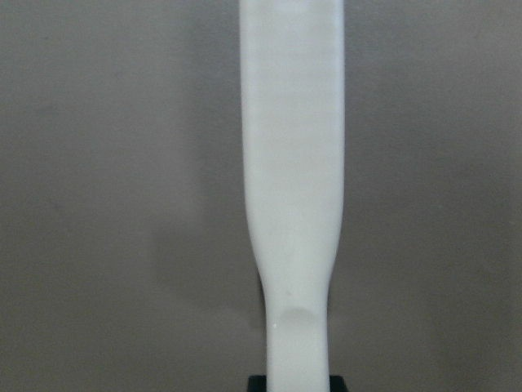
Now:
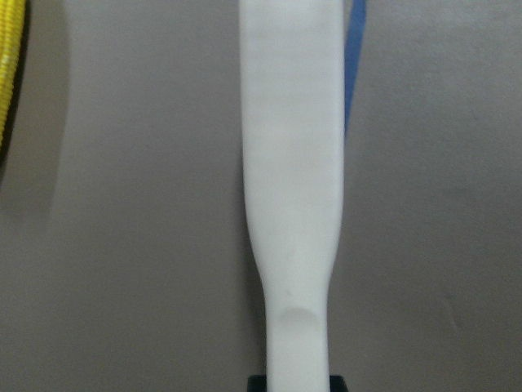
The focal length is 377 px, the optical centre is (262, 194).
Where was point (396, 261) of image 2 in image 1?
[22, 186]
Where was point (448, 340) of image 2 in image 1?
[77, 246]
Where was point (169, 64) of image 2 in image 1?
out of view
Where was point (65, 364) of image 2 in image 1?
out of view
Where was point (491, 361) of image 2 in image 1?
[114, 254]
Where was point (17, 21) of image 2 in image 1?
out of view
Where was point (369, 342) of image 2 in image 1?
[15, 267]
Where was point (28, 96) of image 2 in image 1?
out of view
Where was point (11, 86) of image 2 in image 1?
out of view
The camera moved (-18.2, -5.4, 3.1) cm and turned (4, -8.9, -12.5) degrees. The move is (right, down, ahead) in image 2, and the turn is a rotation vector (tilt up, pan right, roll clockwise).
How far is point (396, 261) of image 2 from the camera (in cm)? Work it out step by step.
In image 1: (22, 186)
Lens distortion: small
With the camera's turn undone = (22, 186) rotated by (-4, 8.9, 12.5) degrees = (102, 170)
Parallax in x = 102 - 396 = -294 px
Pixels from centre = 102 - 262 = -160 px
Depth = (focal length × move right - pixels from centre × move ahead) / parallax = (377 × (-18.2) - (-160) × 3.1) / (-294) = (-6861.4 - (-496)) / (-294) = -6365.4 / (-294) = 21.7 cm
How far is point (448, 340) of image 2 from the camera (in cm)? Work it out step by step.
In image 1: (77, 246)
Lens distortion: small
With the camera's turn undone = (77, 246) rotated by (-4, 8.9, 12.5) degrees = (134, 236)
Parallax in x = 134 - 448 = -314 px
Pixels from centre = 134 - 262 = -128 px
Depth = (focal length × move right - pixels from centre × move ahead) / parallax = (377 × (-18.2) - (-128) × 3.1) / (-314) = (-6861.4 - (-396.8)) / (-314) = -6464.6 / (-314) = 20.6 cm
